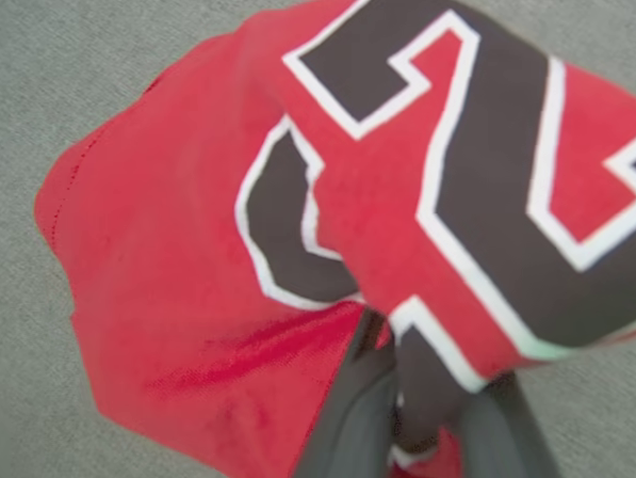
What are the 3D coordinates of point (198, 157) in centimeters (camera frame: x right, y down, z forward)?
(-2.7, -1.9, 12.7)

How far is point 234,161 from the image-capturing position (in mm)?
117

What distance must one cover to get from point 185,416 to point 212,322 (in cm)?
2.6

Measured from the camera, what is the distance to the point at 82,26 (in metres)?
0.277

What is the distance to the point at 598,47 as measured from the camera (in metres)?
0.217

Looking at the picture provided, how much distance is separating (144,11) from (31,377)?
0.176 metres

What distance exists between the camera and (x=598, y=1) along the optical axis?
8.86 inches

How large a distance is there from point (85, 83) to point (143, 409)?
0.184 m

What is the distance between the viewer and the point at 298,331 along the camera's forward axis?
0.387ft

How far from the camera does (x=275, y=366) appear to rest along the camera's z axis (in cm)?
12.1

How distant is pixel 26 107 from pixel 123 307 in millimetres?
179

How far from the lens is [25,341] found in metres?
0.249

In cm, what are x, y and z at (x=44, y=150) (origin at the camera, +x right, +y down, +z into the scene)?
(-12.5, -4.1, 26.5)

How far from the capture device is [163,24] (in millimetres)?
265

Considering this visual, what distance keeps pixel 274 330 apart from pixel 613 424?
0.141 m

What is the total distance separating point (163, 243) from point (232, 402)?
0.134 ft

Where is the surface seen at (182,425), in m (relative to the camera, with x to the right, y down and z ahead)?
(-0.032, 0.045, 0.133)

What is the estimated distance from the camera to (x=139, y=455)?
22.5 centimetres
